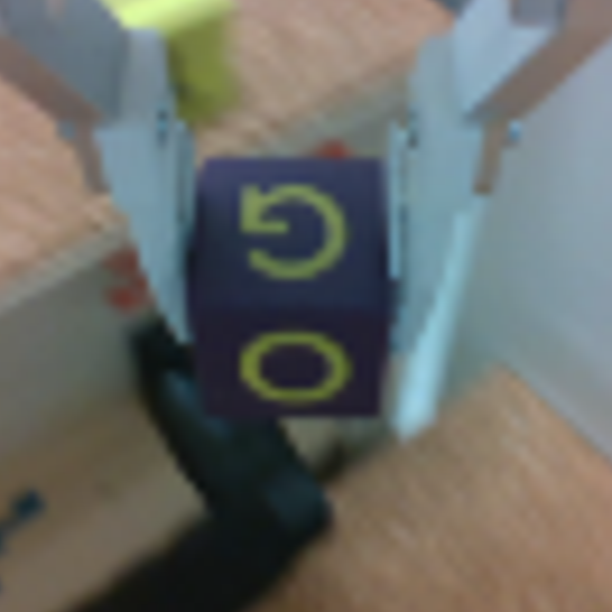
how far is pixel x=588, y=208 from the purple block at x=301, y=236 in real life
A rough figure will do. That's roughly 22cm.
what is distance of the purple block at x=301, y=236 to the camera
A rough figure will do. Approximately 17cm.
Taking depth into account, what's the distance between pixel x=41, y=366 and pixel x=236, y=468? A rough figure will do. Around 6cm, point to point.
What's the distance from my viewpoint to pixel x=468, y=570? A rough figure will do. I'd estimate 41cm.
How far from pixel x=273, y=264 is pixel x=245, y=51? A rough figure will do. approx 12cm
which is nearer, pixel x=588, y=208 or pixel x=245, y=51 Pixel x=245, y=51 is closest.
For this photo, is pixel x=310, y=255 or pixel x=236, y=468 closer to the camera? Pixel x=310, y=255.
